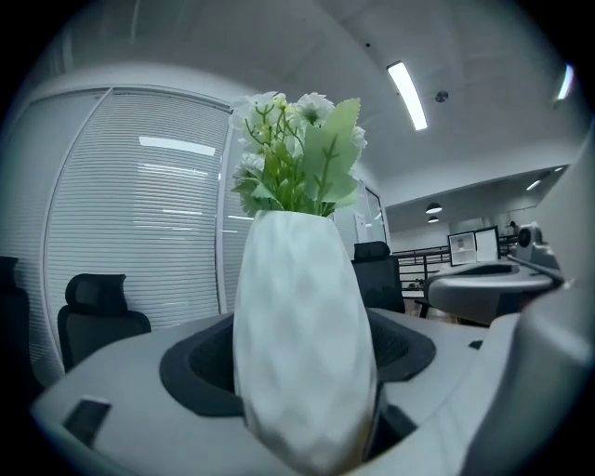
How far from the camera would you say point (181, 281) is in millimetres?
572

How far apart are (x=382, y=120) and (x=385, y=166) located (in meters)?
1.155

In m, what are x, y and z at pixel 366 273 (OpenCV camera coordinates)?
(0.579, 0.296, 1.098)

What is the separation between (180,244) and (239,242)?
1.073 feet

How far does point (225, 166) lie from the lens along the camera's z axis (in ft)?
2.620

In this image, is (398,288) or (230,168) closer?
(230,168)

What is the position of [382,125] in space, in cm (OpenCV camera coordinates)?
(166.6, -225.8, 206.5)

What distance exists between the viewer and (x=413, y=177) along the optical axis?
2.416 meters

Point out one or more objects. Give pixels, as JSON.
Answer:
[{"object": "flowers", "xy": [297, 153]}, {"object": "vase", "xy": [303, 344]}]

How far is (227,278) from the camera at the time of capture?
0.732 metres

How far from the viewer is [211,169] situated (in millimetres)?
741

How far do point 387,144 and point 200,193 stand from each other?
3729 mm

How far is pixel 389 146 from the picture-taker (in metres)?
2.584

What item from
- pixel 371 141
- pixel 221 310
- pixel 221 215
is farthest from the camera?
pixel 371 141

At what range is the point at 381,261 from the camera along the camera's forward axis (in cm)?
112.7

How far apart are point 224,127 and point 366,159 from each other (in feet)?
9.852

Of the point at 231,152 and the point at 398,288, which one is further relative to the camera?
the point at 398,288

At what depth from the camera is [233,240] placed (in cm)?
79.0
